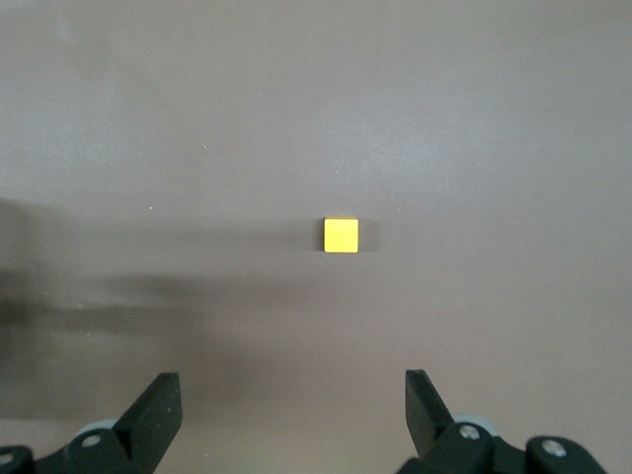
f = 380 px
How far off is the block at pixel column 343, row 236 from whoever took this picture? No need to be exact.
58 centimetres
Point column 200, row 20 is how far from the camera? No need to be exact.
58 centimetres
Estimate depth: point column 427, row 152. No need to be exact.
60 centimetres
Any idea how far point column 384, row 152 is from the block at pixel column 343, row 236? No need to be exact.
15 centimetres
How far from the camera would you say point column 58, row 179 is? No need to be exact.
63 centimetres
Camera distance of point column 187, row 327? No need to be exact.
66 centimetres
Depth reading at point column 384, row 152? No need to be exact.
60 centimetres
